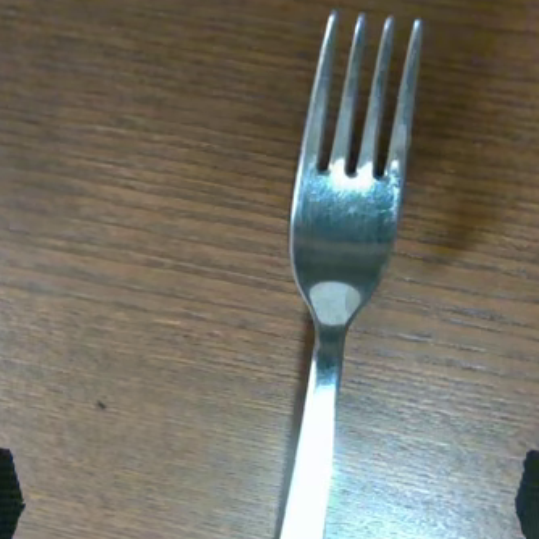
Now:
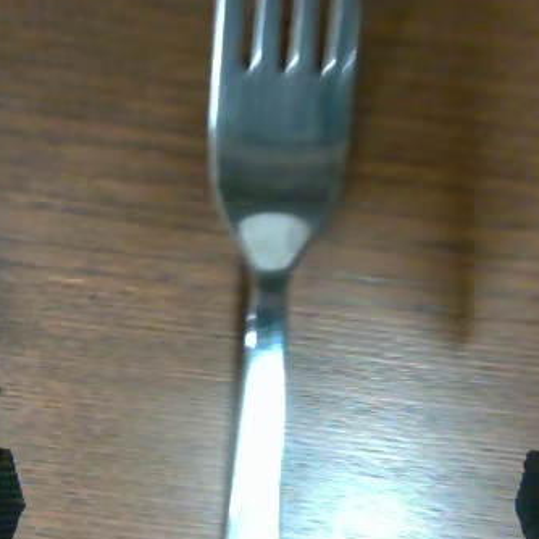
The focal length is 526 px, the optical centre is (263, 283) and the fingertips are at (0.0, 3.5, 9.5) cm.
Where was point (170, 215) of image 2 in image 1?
[253, 276]
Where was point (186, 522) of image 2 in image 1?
[242, 533]
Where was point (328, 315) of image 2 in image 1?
[374, 364]
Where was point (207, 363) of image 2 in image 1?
[272, 397]
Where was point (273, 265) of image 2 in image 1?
[333, 321]
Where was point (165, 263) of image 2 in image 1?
[246, 313]
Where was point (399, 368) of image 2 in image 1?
[431, 413]
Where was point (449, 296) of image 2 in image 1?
[475, 355]
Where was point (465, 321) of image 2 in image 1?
[488, 377]
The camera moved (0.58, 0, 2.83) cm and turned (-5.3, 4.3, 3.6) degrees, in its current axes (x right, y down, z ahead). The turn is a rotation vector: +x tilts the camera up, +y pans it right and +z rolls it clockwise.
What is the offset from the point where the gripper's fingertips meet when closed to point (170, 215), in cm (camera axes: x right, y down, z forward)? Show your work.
In image 1: (253, 276)
Lens distortion: small
Without the rotation = (253, 276) rotated by (5.3, -4.3, -3.6) degrees = (211, 229)
Shift in x = 211 - 170 = 41 px
Pixels from centre = 211 - 263 = -52 px
Depth = (focal length * move right - pixels from centre * move ahead) / shift = (526 * 0.58 - (-52) * 2.83) / 41 = (305.08 - (-147.16)) / 41 = 452.24 / 41 = 11.0 cm
Right of the camera = (x - centre x) * depth / focal length = (170 - 263) * 11.0 / 526 = -1.9 cm
Down from the camera = (y - centre y) * depth / focal length = (215 - 283) * 11.0 / 526 = -1.4 cm
Offset = (right, down, depth) - fingertips = (-1.9, -1.4, 11.0) - (0.0, 3.5, 9.5) = (-1.9, -4.9, 1.5) cm
Would the fingertips close on that exact spot? no
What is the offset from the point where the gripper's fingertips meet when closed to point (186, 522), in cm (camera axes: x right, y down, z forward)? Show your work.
In image 1: (242, 533)
Lens distortion: small
Without the rotation = (242, 533) rotated by (5.3, -4.3, -3.6) degrees = (218, 479)
Shift in y = 479 - 522 = -43 px
Pixels from centre = 479 - 283 = 196 px
Depth = (focal length * move down - pixels from centre * move ahead) / shift = (526 * 0 - 196 * 2.83) / (-43) = (0 - 554.68) / (-43) = -554.68 / (-43) = 12.9 cm
Right of the camera = (x - centre x) * depth / focal length = (186 - 263) * 12.9 / 526 = -1.9 cm
Down from the camera = (y - centre y) * depth / focal length = (522 - 283) * 12.9 / 526 = 5.9 cm
Offset = (right, down, depth) - fingertips = (-1.9, 5.9, 12.9) - (0.0, 3.5, 9.5) = (-1.9, 2.4, 3.4) cm
Would the fingertips close on that exact spot? no
